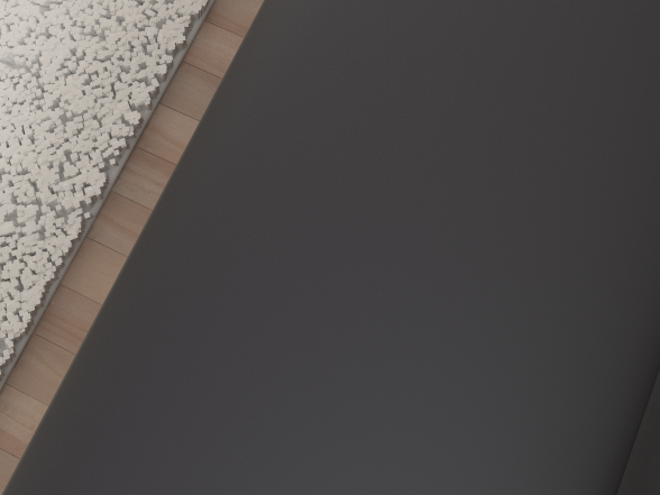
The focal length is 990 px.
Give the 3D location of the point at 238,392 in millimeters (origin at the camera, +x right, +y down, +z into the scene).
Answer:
(-98, 152, 1079)

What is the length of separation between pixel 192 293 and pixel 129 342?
0.09 meters

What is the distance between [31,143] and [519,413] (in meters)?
0.92

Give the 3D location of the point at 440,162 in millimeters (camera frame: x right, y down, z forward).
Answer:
(125, -98, 1139)

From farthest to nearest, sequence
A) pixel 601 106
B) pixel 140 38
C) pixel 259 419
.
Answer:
pixel 140 38, pixel 601 106, pixel 259 419

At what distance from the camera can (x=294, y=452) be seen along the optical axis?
1.07 metres

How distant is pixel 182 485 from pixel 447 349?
12.3 inches

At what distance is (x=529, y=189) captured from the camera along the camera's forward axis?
114cm

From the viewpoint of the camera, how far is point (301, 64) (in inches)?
45.8

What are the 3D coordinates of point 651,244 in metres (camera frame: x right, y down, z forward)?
(0.35, -0.01, 1.13)

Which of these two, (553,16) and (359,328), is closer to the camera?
(359,328)

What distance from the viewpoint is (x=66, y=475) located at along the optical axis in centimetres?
106

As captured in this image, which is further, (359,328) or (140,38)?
(140,38)

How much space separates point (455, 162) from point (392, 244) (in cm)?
12

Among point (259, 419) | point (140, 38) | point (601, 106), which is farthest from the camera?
point (140, 38)

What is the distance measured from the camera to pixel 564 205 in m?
1.13

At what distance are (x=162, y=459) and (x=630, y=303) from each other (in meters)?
0.52

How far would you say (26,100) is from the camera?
5.25ft

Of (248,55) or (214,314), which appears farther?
(248,55)

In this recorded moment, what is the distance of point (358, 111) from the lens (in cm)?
115

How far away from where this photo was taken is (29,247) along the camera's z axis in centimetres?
155

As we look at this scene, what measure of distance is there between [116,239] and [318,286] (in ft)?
1.95

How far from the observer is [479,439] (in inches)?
42.4
